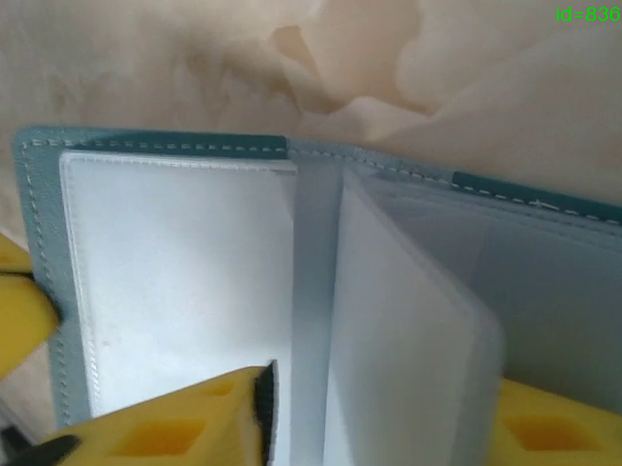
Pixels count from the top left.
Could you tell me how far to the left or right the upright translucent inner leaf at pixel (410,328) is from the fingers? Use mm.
Right: 8 millimetres

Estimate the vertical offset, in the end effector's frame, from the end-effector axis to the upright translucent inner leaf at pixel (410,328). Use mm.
Up: 28 millimetres

